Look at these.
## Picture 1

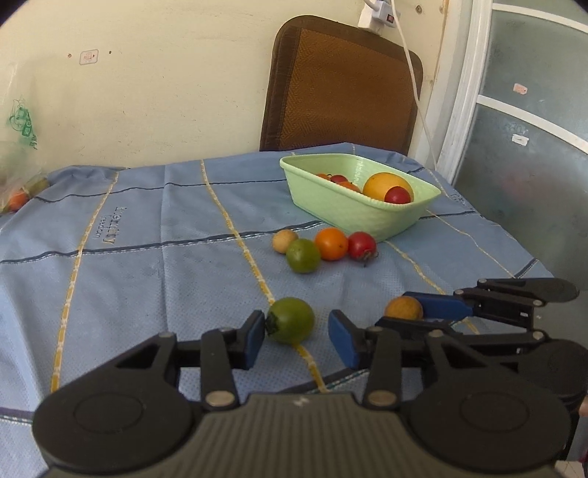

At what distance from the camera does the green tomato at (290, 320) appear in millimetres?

146 mm

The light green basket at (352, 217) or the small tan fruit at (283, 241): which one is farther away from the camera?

the light green basket

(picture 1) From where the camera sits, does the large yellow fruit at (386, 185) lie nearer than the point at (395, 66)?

yes

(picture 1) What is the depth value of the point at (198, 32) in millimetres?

311 mm

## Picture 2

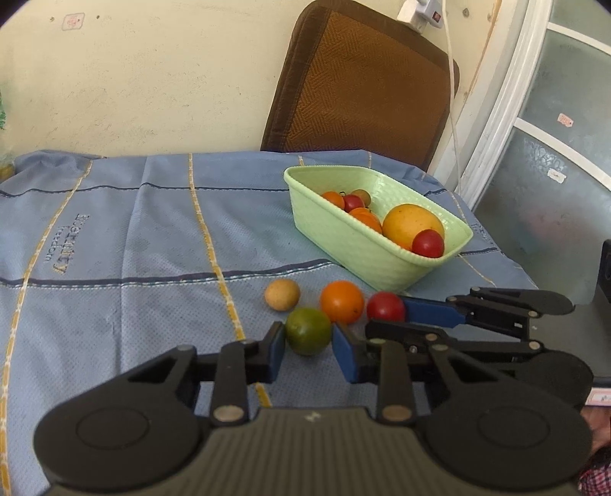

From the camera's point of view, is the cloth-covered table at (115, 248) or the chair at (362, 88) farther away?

the chair

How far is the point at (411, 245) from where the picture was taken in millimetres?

235 mm

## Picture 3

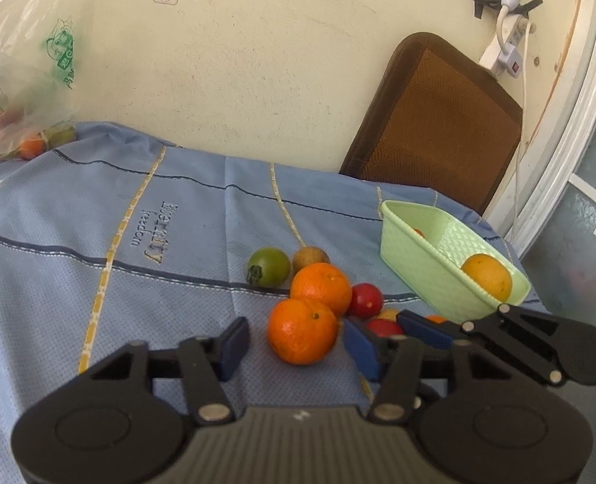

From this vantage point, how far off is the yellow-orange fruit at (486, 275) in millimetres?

244 mm

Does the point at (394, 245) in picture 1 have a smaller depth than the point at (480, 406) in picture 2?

no

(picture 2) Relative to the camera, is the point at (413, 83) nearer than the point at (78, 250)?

no

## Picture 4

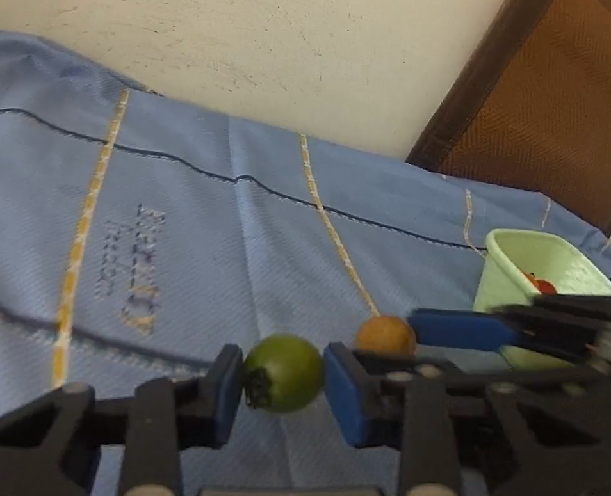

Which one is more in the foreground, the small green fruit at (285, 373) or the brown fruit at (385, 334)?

the small green fruit

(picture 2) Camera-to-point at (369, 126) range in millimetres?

451 mm

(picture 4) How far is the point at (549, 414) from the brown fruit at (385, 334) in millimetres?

134 mm

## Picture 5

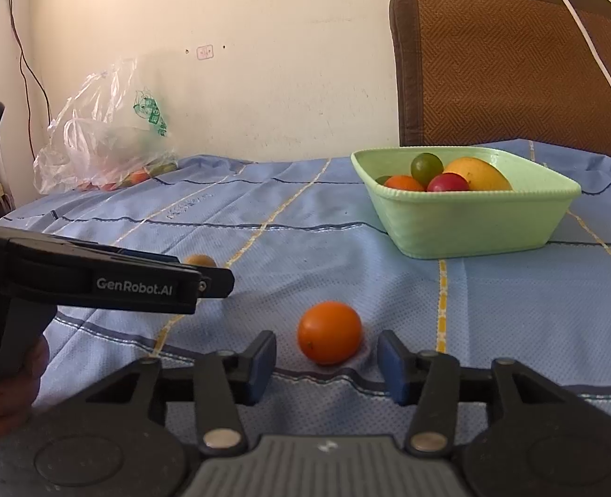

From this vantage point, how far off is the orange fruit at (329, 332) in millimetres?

151 mm

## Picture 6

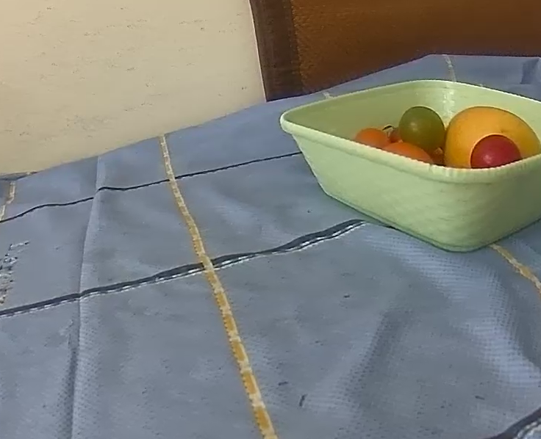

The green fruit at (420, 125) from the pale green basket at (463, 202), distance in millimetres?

70 mm

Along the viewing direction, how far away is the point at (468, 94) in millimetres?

411 mm

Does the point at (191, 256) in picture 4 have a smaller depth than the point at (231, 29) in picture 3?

yes

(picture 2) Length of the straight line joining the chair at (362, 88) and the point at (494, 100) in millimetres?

354 mm

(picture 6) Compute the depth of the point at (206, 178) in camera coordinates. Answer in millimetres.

430 mm

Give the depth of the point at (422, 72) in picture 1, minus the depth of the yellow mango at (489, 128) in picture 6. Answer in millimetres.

219 mm

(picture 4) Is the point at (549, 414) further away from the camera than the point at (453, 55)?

no

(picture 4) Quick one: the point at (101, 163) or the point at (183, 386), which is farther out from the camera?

the point at (101, 163)

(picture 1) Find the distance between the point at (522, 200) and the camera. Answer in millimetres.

441 mm

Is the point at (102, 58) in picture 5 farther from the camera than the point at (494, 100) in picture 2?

yes

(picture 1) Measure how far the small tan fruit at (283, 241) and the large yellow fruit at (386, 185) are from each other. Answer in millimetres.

137 mm

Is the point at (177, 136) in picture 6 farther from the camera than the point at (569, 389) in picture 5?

yes

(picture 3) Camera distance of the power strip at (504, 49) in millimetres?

305 mm

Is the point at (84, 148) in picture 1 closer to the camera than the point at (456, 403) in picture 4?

no

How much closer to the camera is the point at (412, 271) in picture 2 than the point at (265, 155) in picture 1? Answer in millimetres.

243 mm

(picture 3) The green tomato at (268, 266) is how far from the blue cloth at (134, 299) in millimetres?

88 mm

